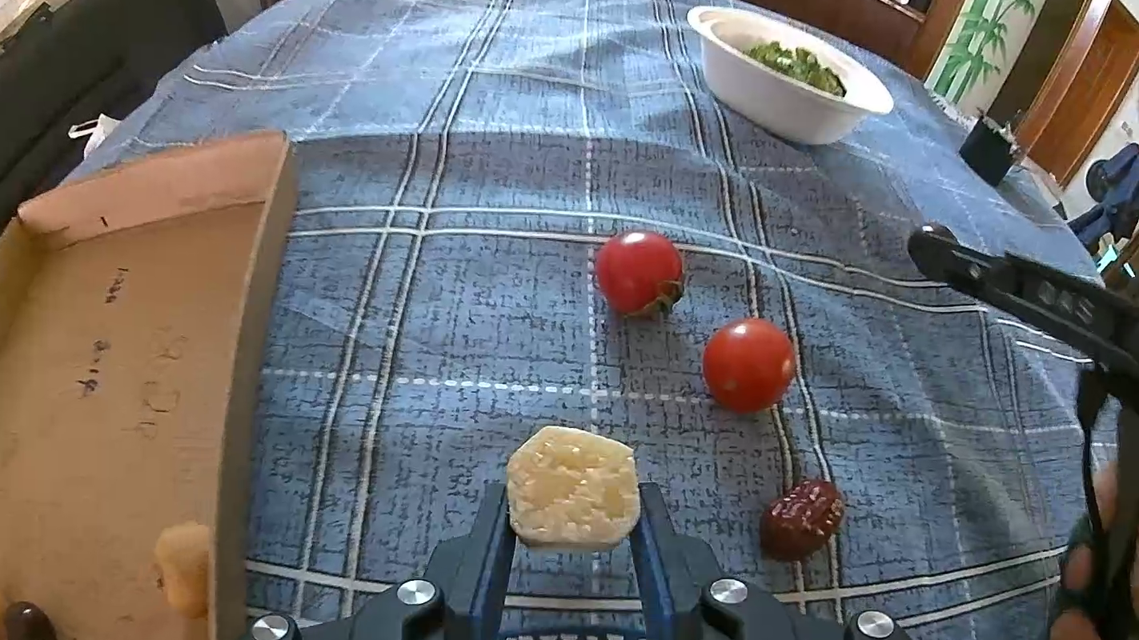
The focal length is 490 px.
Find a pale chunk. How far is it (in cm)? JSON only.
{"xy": [570, 480], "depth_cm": 10.7}
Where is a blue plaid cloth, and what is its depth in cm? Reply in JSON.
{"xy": [481, 118], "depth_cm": 24.0}
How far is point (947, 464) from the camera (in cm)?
16.6
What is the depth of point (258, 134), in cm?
17.2
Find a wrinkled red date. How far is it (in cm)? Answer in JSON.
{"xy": [801, 519], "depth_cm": 13.5}
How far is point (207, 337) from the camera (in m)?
0.155
